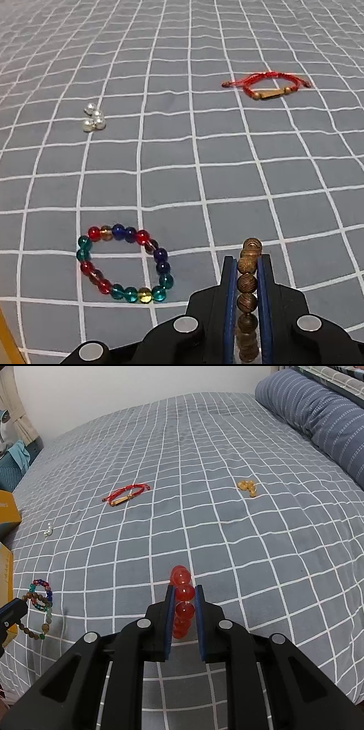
The range from the camera to the grey checked cover at (198,19) is 46.1cm.
The grey checked cover at (198,19) lies at a distance from the spot at pixel (111,95) of about 24.6cm.
distance from the spot at pixel (359,205) to the spot at pixel (155,144) is roughly 18.4cm
Ranking the spot at pixel (292,297) and the spot at pixel (210,98) by depth, the farther comes out as the spot at pixel (210,98).
The picture puts the spot at pixel (155,144) at a depth of 27.0cm.
The spot at pixel (121,160) is at a depth of 25.9cm.
The spot at pixel (359,205) appears at a camera distance of 21.7cm.
